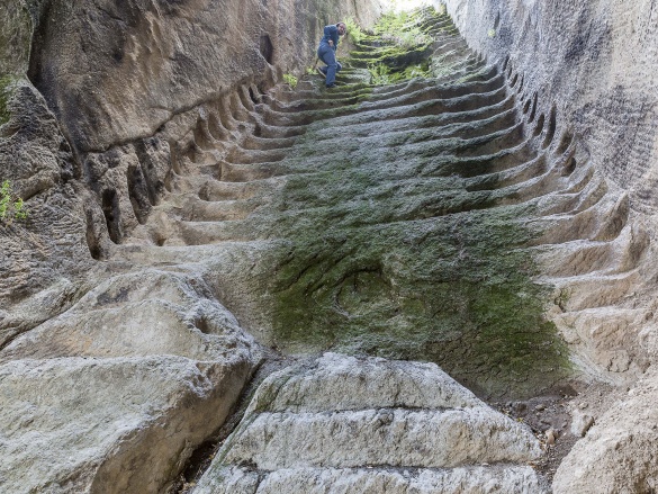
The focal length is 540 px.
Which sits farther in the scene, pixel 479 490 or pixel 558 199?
pixel 558 199

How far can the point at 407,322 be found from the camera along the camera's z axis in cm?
327

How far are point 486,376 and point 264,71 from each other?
515 centimetres

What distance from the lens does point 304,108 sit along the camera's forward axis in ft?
22.4

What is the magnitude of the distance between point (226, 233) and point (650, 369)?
2.93 metres

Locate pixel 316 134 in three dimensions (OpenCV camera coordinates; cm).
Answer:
(-14, -122, 588)

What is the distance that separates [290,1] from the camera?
25.8 feet

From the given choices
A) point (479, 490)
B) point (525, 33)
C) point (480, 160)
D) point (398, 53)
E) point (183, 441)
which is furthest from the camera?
point (398, 53)

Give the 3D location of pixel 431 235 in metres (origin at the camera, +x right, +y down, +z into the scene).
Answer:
(0.71, -0.08, 3.78)

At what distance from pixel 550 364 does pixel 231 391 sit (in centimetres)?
165

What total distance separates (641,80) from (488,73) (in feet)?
10.9

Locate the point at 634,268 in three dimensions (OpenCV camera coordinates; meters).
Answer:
(1.72, 0.12, 3.09)

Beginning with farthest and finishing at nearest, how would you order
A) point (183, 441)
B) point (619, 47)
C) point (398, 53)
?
point (398, 53) → point (619, 47) → point (183, 441)

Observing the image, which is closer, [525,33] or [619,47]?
[619,47]

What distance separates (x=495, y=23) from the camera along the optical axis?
23.1ft

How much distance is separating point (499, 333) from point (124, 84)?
3580 mm

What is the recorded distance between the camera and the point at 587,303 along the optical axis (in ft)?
9.94

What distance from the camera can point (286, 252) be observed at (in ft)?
12.5

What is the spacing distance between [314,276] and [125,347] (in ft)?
4.49

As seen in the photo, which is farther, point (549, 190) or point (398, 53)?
point (398, 53)

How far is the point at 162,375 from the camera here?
240 centimetres

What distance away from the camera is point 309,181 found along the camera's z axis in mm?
4790

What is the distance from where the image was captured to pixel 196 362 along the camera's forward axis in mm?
2545
